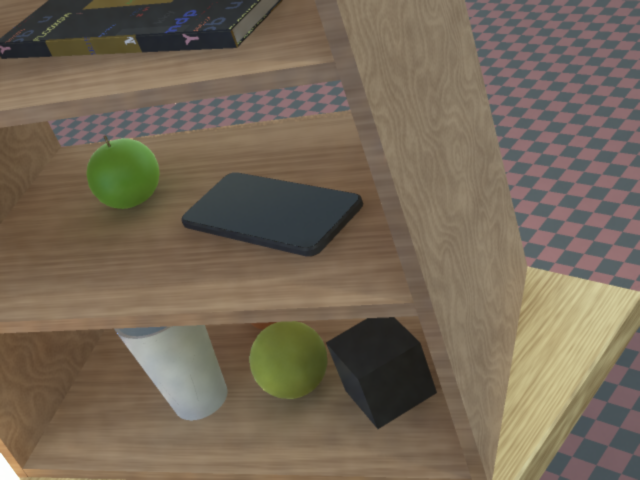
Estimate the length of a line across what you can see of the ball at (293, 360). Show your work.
Real span ≈ 6.5 cm
Endpoints: (250, 360), (327, 360)
Span in the image = 327 - 250 = 77 px
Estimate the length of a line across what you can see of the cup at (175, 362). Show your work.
Real span ≈ 5.9 cm
Endpoints: (152, 379), (209, 338)
Span in the image = √((209 - 152)² + (379 - 338)²) = 70 px
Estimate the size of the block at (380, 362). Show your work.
Real span ≈ 8.1 cm
Endpoints: (358, 324), (408, 410)
Span in the image = √((408 - 358)² + (410 - 324)²) = 99 px
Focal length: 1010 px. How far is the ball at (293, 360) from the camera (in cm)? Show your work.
Depth = focal length × real span / span in the image = 1010 × 6.5 / 77 = 85.3 cm
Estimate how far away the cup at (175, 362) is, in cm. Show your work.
Depth = focal length × real span / span in the image = 1010 × 5.9 / 70 = 85.1 cm
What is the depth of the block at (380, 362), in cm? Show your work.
Depth = focal length × real span / span in the image = 1010 × 8.1 / 99 = 82.6 cm
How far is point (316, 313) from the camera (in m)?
0.677
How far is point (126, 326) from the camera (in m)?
0.739
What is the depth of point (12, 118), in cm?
63.6
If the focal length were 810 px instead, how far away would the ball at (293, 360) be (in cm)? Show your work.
Depth = focal length × real span / span in the image = 810 × 6.5 / 77 = 68.4 cm
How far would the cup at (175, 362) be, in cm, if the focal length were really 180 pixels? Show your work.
Depth = focal length × real span / span in the image = 180 × 5.9 / 70 = 15.2 cm
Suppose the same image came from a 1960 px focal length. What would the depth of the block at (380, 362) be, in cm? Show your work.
Depth = focal length × real span / span in the image = 1960 × 8.1 / 99 = 160.4 cm
